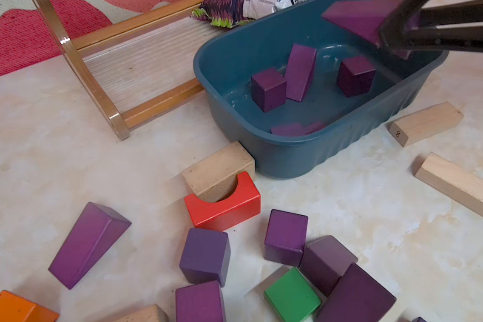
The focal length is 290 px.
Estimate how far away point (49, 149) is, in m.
0.302
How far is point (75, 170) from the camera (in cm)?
28.6
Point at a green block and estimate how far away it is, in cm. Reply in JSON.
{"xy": [294, 300], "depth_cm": 20.0}
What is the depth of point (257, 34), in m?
0.311
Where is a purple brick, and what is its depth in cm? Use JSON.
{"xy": [101, 224], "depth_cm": 22.7}
